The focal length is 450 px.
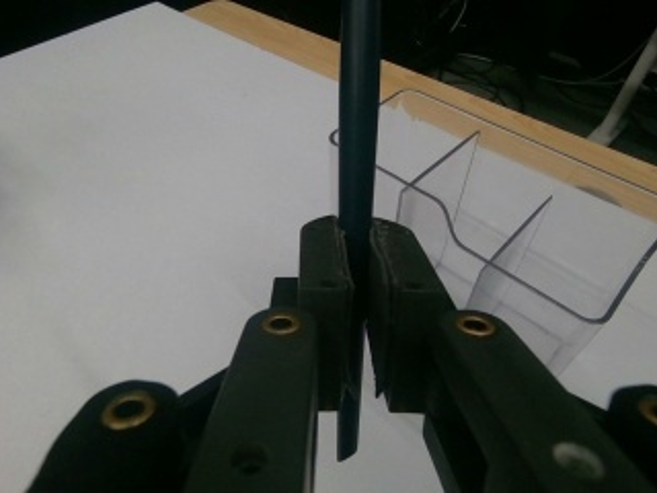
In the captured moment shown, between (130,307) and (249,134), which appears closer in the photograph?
(130,307)

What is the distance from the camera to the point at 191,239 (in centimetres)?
29.4

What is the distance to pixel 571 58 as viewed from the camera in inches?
65.94

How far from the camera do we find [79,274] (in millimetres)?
274

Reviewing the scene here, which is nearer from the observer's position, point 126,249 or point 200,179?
point 126,249

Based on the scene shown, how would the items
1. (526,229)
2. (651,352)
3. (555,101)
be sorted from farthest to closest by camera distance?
(555,101)
(651,352)
(526,229)

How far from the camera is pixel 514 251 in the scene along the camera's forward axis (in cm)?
20.2

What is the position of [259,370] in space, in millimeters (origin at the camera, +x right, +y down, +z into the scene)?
(-9, 17, 61)

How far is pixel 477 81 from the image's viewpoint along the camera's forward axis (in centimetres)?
177.4

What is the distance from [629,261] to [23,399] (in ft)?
0.950

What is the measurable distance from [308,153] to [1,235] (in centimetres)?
22.5

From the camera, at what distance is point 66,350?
239mm

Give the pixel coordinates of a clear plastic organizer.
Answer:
(518,255)

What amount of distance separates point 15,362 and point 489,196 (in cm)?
26.4

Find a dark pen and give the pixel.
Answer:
[356,155]

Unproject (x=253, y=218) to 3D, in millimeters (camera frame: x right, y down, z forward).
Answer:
(-52, -19, 306)

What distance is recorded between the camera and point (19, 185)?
32.8 centimetres

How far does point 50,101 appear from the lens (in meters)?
0.405

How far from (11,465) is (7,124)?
305 millimetres
